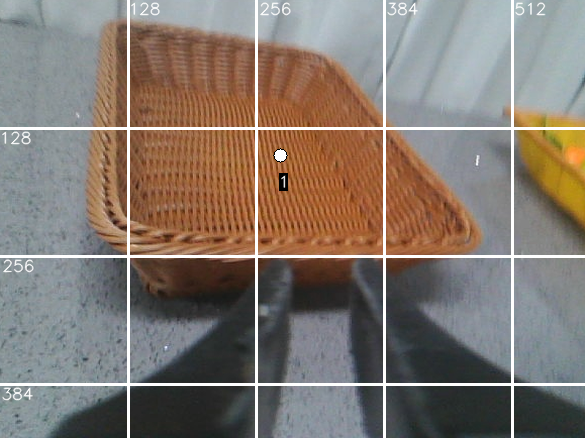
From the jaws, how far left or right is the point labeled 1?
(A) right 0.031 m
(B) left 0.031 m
B
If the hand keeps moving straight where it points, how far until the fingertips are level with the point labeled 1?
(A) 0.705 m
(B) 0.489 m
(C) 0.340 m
C
